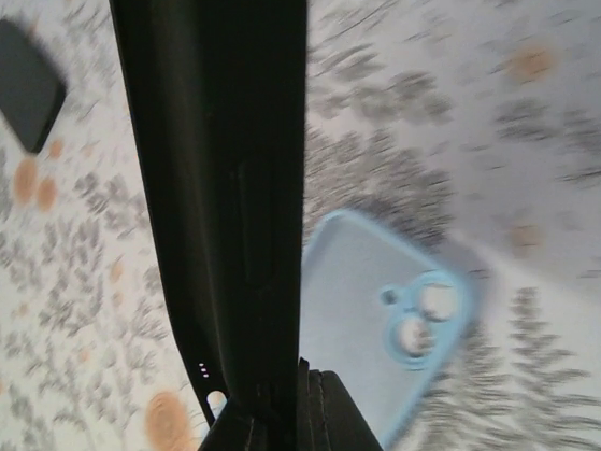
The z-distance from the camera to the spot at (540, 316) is 6.7 in.
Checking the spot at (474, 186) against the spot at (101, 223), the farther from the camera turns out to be the spot at (101, 223).
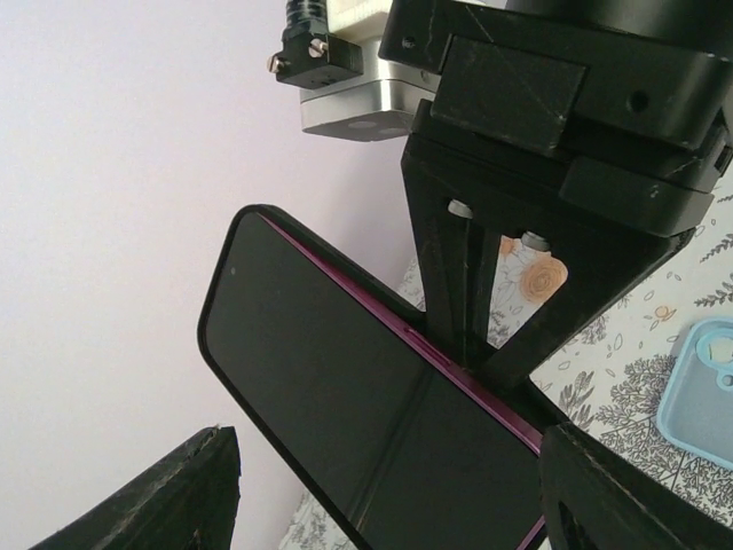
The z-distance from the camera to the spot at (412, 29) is 3.9 in.
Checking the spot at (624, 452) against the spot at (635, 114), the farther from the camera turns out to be the spot at (624, 452).
